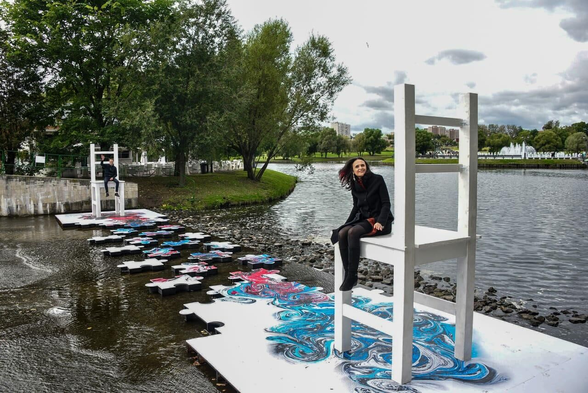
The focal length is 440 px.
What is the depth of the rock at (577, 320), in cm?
829.7
